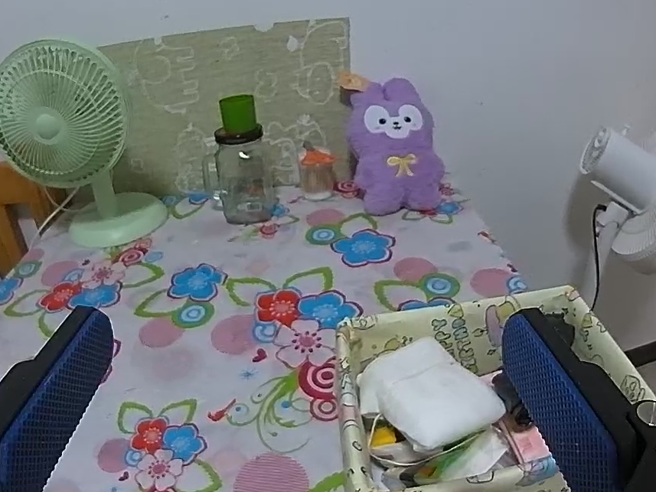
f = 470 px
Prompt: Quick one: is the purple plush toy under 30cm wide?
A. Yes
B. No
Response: A. Yes

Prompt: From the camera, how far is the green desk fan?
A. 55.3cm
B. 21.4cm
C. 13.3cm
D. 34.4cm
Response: A. 55.3cm

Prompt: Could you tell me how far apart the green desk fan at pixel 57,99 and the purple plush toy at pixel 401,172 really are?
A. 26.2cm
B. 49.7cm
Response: B. 49.7cm

